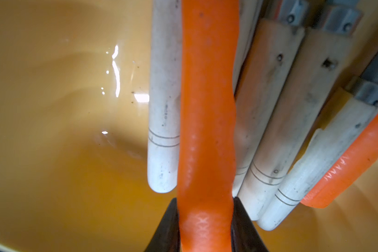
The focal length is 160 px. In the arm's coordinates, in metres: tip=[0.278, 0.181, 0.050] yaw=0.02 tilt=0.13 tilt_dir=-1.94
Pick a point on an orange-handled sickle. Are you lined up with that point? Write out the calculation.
Orange-handled sickle: at (205, 100)
Going straight down, the gripper lands at: (204, 205)
Offset right in the picture ~ 0.000 m
Offset up in the picture ~ 0.067 m
Picture right, in the arm's axes = (cos(yaw), sin(yaw)) = (cos(0.02), sin(0.02)) = (1.000, 0.020)
Picture up, in the arm's axes = (-sin(yaw), cos(yaw)) = (-0.020, 1.000)
Move = offset right * picture right + offset up * picture up = 0.000 * (1.000, 0.020) + 0.067 * (-0.020, 1.000) = (-0.001, 0.067) m
Goal = tip + move = (0.278, 0.181) + (-0.001, 0.067) = (0.277, 0.248) m
Distance to move = sqrt((-0.001)**2 + 0.067**2) = 0.067 m
Lined up (within 0.02 m)? 0.067 >= 0.02, so no
